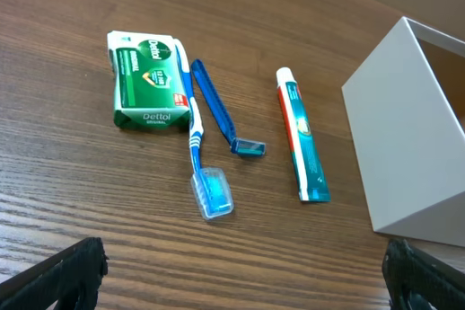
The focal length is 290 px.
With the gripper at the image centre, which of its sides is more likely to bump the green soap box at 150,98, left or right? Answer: left
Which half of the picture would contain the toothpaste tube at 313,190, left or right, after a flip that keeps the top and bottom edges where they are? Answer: left
